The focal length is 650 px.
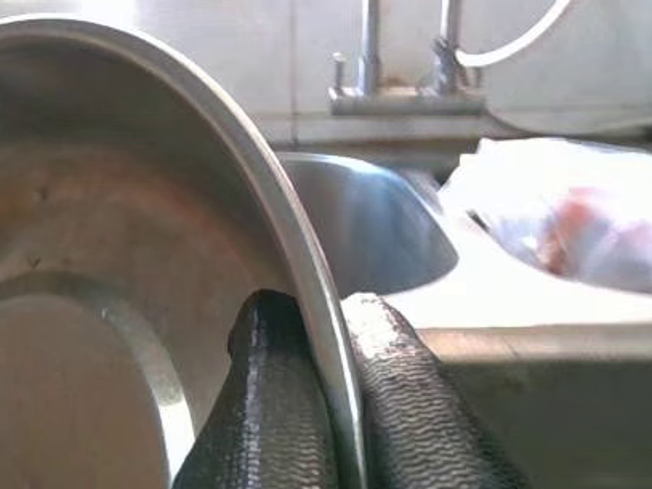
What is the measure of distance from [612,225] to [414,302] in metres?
0.191

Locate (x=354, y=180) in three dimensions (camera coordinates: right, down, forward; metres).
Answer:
(0.029, -0.068, 0.696)

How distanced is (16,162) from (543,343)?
0.760 feet

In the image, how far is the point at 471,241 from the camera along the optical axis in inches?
18.20

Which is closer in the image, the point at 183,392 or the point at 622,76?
the point at 183,392

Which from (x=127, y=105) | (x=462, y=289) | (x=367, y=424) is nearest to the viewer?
(x=367, y=424)

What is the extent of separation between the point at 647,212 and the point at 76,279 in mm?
412

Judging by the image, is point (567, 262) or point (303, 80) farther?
point (303, 80)

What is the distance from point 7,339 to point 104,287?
31 mm

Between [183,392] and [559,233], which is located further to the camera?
[559,233]

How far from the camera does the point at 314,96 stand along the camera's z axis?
78.4 cm

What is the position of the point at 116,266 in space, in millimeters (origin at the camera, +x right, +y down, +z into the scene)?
(-48, 5, 144)

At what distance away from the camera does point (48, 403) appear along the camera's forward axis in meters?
0.137

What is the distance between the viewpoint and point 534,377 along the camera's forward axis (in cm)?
28.6

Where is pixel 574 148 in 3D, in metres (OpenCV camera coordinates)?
(0.173, -0.067, 0.476)

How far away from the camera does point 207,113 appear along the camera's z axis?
0.298ft

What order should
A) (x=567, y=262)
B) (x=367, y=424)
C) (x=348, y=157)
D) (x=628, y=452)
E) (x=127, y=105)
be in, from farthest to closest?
(x=348, y=157) > (x=567, y=262) > (x=628, y=452) > (x=127, y=105) > (x=367, y=424)

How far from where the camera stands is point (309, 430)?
0.065m

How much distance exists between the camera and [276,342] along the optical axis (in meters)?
0.076

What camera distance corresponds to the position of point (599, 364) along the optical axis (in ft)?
0.939

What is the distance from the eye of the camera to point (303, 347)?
77 millimetres
